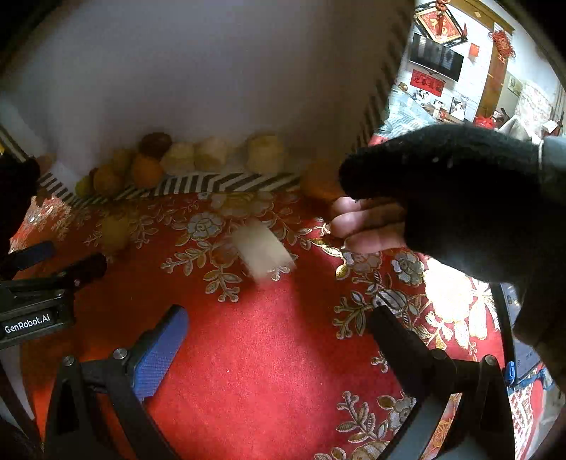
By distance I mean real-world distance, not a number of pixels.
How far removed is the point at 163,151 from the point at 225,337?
154mm

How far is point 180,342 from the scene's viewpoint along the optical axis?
10.3 centimetres

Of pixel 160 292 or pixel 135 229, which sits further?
pixel 135 229

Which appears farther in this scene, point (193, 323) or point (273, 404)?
point (193, 323)

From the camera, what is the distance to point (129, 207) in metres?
0.169

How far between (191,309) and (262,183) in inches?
4.54

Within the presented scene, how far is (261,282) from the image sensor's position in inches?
5.00

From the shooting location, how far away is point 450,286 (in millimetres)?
120

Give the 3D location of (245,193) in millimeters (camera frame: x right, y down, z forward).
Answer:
(-28, -42, 174)

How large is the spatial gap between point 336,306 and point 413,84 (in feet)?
10.404

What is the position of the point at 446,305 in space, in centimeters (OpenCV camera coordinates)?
(11.5, 4.2, 11.3)

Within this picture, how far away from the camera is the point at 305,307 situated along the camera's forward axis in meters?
0.118

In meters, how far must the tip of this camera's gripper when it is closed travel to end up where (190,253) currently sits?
0.069

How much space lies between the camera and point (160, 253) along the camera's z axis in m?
0.139

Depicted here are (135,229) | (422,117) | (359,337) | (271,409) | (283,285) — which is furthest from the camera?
(422,117)

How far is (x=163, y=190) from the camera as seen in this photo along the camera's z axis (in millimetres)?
179

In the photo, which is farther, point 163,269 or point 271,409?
point 163,269

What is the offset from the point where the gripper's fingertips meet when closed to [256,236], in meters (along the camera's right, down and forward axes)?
(-0.017, -0.041, 0.018)

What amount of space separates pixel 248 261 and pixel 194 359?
69 mm

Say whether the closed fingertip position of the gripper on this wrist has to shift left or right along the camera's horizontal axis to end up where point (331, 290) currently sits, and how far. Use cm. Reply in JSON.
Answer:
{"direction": "right", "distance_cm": 2.9}

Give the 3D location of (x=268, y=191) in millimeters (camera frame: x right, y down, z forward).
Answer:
(-9, -43, 176)

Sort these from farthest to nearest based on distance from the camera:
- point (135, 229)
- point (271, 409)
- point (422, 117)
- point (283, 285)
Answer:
point (422, 117)
point (135, 229)
point (283, 285)
point (271, 409)

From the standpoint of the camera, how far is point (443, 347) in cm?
9.6

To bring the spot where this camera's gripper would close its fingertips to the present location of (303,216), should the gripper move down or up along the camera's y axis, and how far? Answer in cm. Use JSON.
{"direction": "up", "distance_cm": 5.6}

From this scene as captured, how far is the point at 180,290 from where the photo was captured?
0.402 feet

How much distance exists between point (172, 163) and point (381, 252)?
0.595 feet

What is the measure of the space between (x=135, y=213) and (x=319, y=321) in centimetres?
17.5
